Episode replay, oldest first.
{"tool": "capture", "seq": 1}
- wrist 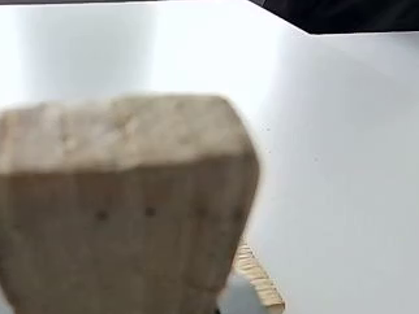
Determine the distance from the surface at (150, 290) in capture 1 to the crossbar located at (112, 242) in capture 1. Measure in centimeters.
1.2
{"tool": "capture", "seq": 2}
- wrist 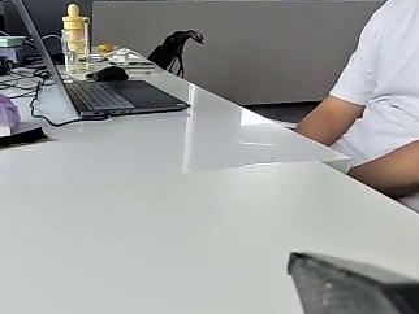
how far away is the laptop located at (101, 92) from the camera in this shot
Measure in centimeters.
96.3
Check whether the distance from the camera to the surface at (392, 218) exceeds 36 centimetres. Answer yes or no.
yes
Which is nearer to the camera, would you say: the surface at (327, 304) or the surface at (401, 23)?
surface at (327, 304)
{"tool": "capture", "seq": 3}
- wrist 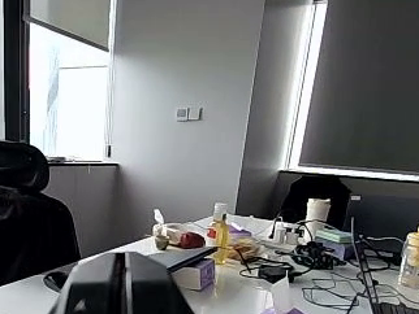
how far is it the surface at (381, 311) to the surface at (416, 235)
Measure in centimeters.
35.6
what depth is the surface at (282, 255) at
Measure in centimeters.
137.1
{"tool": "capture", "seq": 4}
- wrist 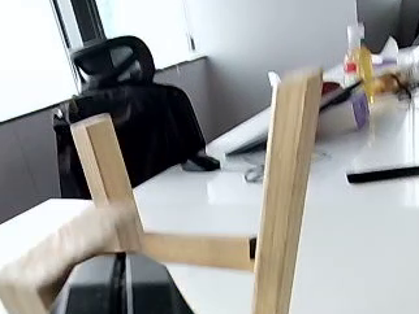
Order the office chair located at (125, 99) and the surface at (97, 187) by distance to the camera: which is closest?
surface at (97, 187)
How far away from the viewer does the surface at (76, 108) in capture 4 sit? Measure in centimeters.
115.7
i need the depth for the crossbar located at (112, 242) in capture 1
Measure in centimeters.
5.0
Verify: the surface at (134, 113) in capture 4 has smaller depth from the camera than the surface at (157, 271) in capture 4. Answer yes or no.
no
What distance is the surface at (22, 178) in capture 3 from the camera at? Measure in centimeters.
105.6
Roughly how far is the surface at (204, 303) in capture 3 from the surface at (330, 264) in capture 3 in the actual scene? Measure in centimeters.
57.9
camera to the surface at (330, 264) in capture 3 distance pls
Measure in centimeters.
133.1
